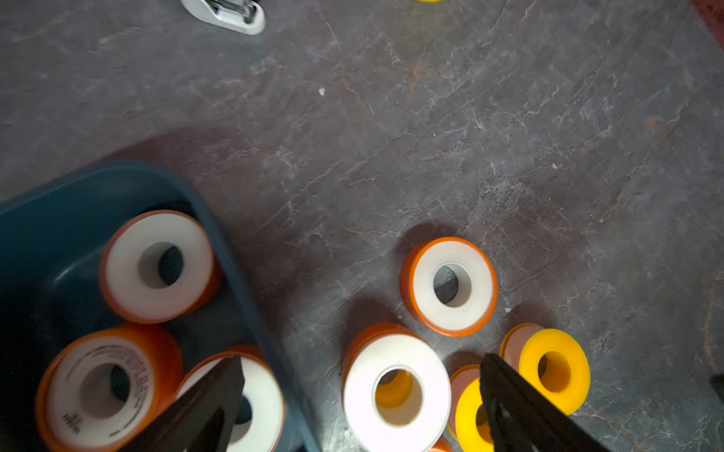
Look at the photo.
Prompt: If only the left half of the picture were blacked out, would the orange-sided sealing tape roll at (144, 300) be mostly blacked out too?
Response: Yes

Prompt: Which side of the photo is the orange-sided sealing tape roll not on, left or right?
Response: Right

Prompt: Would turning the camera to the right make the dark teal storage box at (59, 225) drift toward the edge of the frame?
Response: Yes

